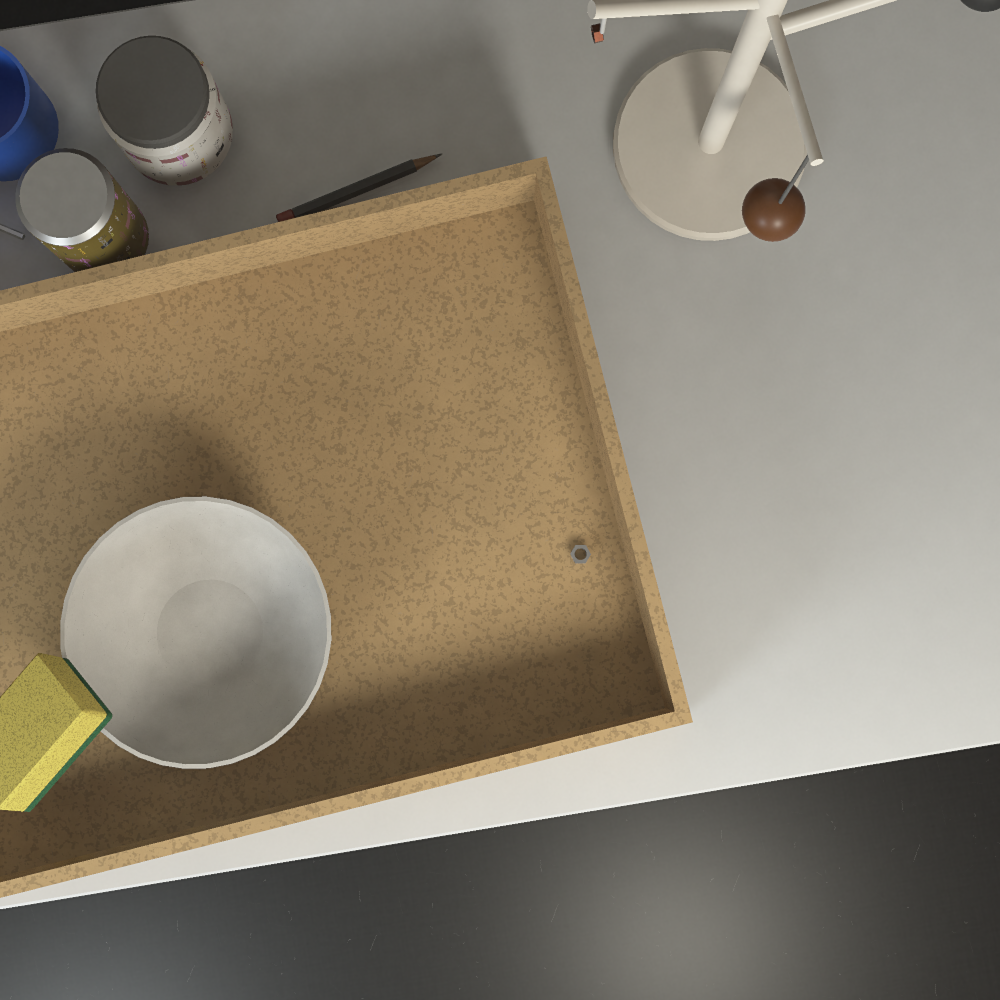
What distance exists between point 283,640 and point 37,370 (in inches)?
10.49

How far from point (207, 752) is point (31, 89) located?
47.5 cm

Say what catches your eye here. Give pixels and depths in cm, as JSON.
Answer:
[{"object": "can", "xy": [79, 210], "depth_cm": 115.4}, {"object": "jar", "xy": [164, 110], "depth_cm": 118.0}]

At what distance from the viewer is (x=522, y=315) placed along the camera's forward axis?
1268 millimetres

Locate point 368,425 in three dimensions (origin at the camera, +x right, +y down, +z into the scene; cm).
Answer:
(-9.5, -5.4, 126.1)

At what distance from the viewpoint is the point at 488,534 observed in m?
1.254

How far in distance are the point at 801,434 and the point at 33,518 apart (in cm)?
55.7

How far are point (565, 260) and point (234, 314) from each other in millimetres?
250

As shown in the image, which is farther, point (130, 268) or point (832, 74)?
point (832, 74)

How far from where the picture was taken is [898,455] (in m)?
1.262

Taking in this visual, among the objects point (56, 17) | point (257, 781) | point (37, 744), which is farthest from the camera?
point (56, 17)

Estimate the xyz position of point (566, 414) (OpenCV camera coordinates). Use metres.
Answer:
(0.048, -0.062, 1.262)

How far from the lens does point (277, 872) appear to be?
183.0 centimetres

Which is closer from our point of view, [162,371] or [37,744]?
[37,744]

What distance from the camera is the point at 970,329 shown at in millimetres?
1270

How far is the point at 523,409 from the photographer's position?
126.2cm

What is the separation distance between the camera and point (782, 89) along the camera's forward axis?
1.271m

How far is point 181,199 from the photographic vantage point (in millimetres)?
1279
